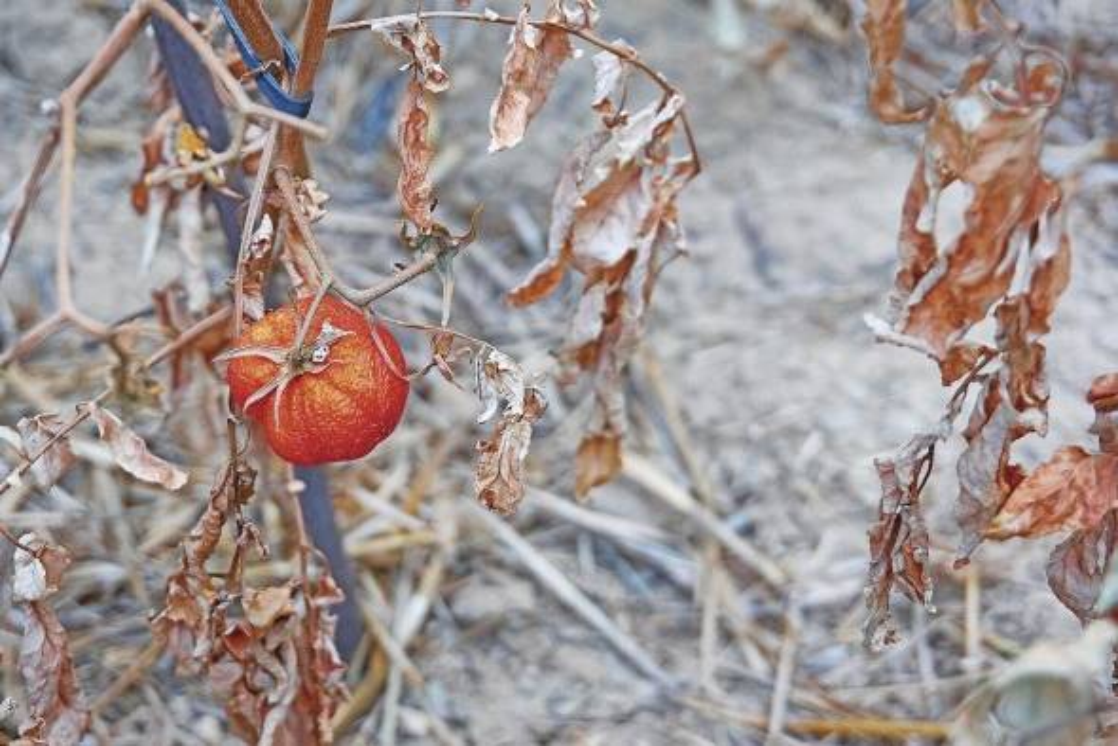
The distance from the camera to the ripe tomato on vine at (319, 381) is 78.7 centimeters.
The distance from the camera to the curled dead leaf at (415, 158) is 83.5 centimeters.
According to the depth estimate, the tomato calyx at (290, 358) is 77.8 centimeters from the camera.
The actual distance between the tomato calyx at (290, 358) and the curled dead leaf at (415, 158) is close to 10.1 centimeters.
